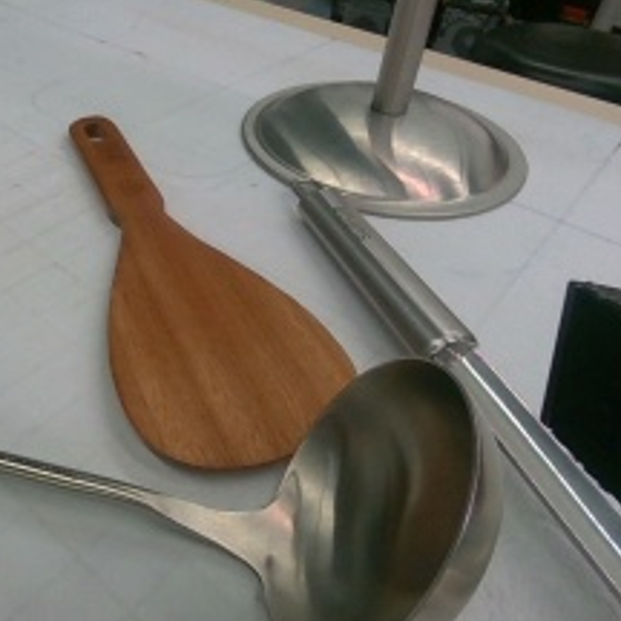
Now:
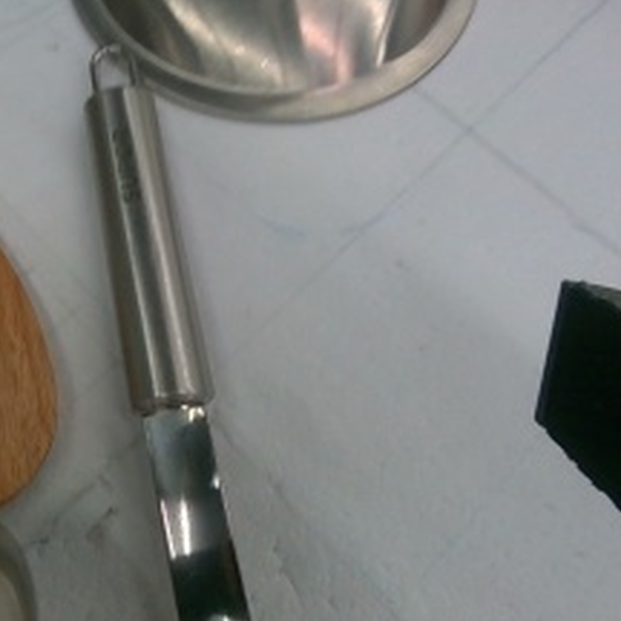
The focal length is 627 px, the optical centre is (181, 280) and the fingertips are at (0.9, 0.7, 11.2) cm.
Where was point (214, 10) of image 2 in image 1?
[340, 167]
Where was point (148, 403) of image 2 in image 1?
[428, 349]
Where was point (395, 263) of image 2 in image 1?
[552, 289]
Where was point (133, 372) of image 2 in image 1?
[408, 333]
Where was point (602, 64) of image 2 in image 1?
out of view
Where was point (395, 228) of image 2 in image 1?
[541, 271]
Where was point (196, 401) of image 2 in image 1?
[465, 344]
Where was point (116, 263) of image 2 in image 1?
[360, 283]
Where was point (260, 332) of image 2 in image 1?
[480, 322]
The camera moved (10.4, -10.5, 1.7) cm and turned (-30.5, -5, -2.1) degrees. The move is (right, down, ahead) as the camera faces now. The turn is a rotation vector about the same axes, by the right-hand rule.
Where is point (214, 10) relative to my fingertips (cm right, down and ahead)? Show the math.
Match in image 1: (340, 167)
Lens distortion: small
Corrected for the turn = (340, 167) rotated by (30.5, 5, 2.1) degrees = (472, -262)
Parallax in y = -262 − 10 = -272 px
Pixels from centre = -262 − 280 = -542 px
Depth = (focal length × move down − pixels from centre × move ahead) / parallax = (627 × (-10.5) − (-542) × 1.7) / (-272) = (-6583.5 − (-921.4)) / (-272) = -5662.1 / (-272) = 20.8 cm
Right of the camera = (x − centre x) × depth / focal length = (214 − 181) × 20.8 / 627 = 1.1 cm
Down from the camera = (y − centre y) × depth / focal length = (10 − 280) × 20.8 / 627 = -9.0 cm
From the fingertips = (right, down, depth) − fingertips = (1.1, -9.0, 20.8) − (0.9, 0.7, 11.2) = (0.2, -9.7, 9.6) cm
Between the fingers? no
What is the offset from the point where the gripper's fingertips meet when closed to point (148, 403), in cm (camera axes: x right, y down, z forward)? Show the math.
Match in image 1: (428, 349)
Lens distortion: small
Corrected for the turn = (428, 349) rotated by (30.5, 5, 2.1) degrees = (524, 5)
Parallax in y = 5 − 403 = -398 px
Pixels from centre = 5 − 280 = -275 px
Depth = (focal length × move down − pixels from centre × move ahead) / parallax = (627 × (-10.5) − (-275) × 1.7) / (-398) = (-6583.5 − (-467.5)) / (-398) = -6116 / (-398) = 15.4 cm
Right of the camera = (x − centre x) × depth / focal length = (148 − 181) × 15.4 / 627 = -0.8 cm
Down from the camera = (y − centre y) × depth / focal length = (403 − 280) × 15.4 / 627 = 3.0 cm
From the fingertips = (right, down, depth) − fingertips = (-0.8, 3.0, 15.4) − (0.9, 0.7, 11.2) = (-1.7, 2.3, 4.2) cm
Between the fingers? no
